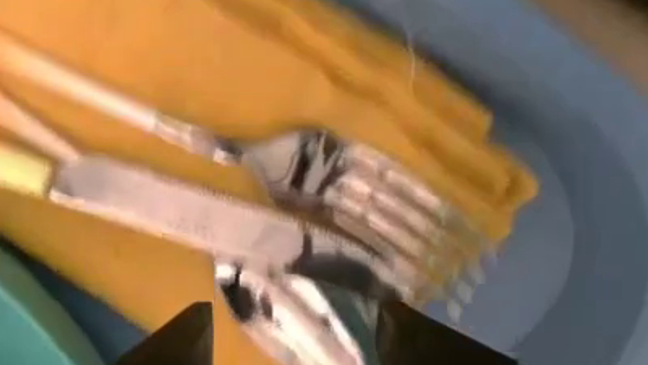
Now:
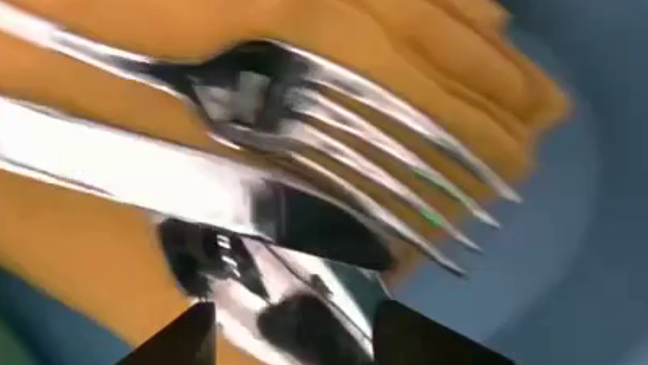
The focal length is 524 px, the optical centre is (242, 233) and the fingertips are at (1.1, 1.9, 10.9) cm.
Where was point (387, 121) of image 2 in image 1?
[407, 192]
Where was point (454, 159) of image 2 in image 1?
[456, 225]
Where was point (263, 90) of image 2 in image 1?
[312, 165]
